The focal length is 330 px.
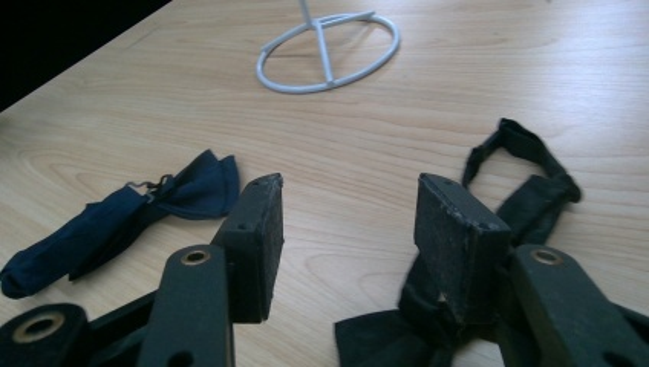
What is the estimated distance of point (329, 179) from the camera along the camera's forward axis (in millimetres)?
204

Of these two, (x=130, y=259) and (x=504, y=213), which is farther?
(x=130, y=259)

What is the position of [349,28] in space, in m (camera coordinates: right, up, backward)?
(0.026, 0.157, -0.336)

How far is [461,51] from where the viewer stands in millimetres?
260

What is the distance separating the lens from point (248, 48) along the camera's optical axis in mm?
364

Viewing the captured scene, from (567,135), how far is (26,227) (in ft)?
1.207

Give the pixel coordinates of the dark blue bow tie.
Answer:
(121,219)

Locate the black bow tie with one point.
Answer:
(531, 182)

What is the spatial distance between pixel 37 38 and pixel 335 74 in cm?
88.3

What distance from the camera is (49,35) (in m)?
0.788

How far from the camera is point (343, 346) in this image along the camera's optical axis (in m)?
0.135

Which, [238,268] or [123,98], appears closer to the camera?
[238,268]

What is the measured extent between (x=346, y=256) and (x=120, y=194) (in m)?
0.138

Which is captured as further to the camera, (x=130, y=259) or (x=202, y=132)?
(x=202, y=132)

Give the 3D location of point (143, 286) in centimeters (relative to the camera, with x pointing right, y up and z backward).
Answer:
(-10.1, -5.8, -18.5)

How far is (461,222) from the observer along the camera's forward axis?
2.92 inches

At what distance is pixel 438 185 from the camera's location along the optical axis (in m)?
0.092

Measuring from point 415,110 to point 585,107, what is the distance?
96mm

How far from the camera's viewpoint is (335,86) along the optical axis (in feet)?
0.876
